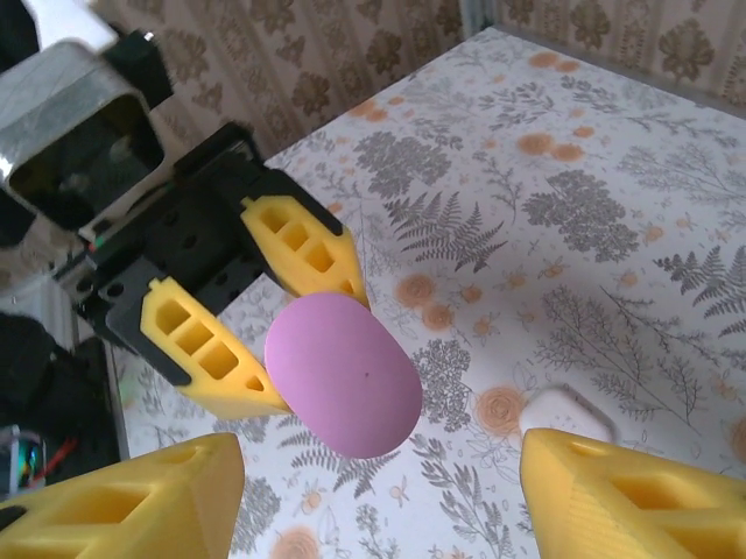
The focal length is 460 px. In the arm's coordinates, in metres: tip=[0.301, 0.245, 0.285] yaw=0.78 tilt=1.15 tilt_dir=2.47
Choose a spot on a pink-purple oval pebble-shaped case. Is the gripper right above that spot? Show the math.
Pink-purple oval pebble-shaped case: at (338, 367)
Where the gripper would land: below the picture
Offset right in the picture ~ -0.022 m
Offset up in the picture ~ 0.039 m
Picture right, in the arm's axes = (cos(yaw), sin(yaw)) = (cos(0.78), sin(0.78)) = (0.711, 0.703)
Picture up, in the arm's axes = (-sin(yaw), cos(yaw)) = (-0.703, 0.711)
Move = offset right * picture right + offset up * picture up = -0.022 * (0.711, 0.703) + 0.039 * (-0.703, 0.711) = (-0.043, 0.012) m
Target = tip + move = (0.301, 0.245) + (-0.043, 0.012) = (0.258, 0.257) m
Distance to move = sqrt((-0.043)**2 + 0.012**2) = 0.045 m
Lined up (within 0.02 m)? 0.045 >= 0.02, so no
